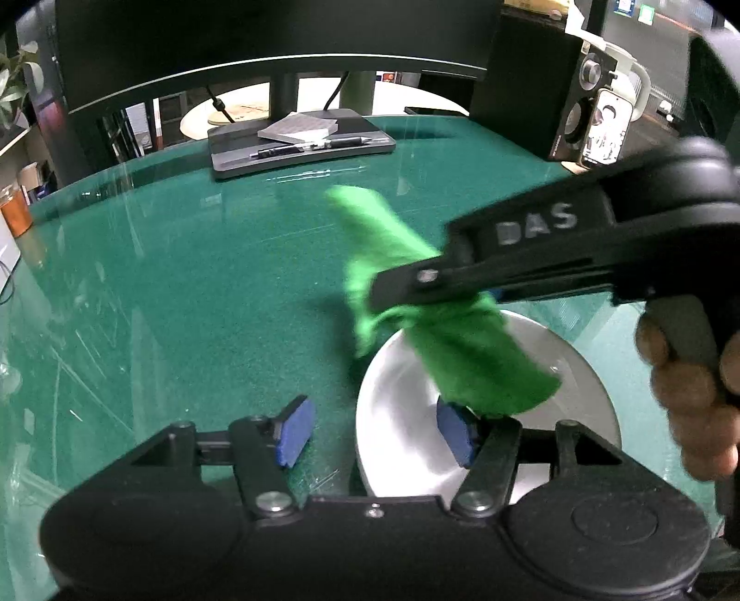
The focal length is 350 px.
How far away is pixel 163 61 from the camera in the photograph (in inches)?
8.52

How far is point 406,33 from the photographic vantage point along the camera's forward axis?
301 millimetres

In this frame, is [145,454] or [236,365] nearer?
[145,454]

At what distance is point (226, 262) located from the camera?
23.4cm

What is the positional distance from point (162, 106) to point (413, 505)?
329.2 cm

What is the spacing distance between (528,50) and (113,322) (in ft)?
2.119

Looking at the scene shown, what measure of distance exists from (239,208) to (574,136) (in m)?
0.535

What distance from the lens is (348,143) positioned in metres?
0.363

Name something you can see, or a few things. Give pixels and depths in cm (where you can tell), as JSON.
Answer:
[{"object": "phone", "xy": [606, 130], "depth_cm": 42.4}, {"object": "dark tray", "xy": [234, 144], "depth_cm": 35.2}, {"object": "speaker", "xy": [546, 93], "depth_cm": 40.4}, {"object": "white bowl", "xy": [398, 444]}, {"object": "cloth", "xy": [472, 356], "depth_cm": 11.3}]

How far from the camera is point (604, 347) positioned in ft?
0.705

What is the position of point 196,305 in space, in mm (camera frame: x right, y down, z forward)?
(-118, -10, 204)

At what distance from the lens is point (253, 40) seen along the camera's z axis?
0.246 meters

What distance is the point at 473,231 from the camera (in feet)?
0.269

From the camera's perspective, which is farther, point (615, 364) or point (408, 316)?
point (615, 364)

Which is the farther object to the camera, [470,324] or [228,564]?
[470,324]

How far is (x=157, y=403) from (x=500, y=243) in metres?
0.181

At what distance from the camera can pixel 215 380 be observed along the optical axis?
0.171 meters

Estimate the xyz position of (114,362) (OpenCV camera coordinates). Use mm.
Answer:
(-162, 26, 168)
